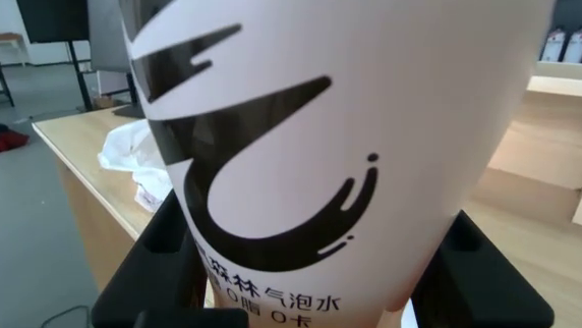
[request] The point at 191,186 is how far from the camera? Measure in cm. No need to be exact.
[reply] about 6cm
[request] I'd like to know which is nearer the camera: the point at 545,209 or the point at 431,200.
[reply] the point at 431,200
[request] how about the point at 316,237, is it farther than 10cm from the camera
[reply] no
[request] Need depth of the point at 546,113 from the camera. Measure in cm. No need to be exact.
[reply] about 47cm
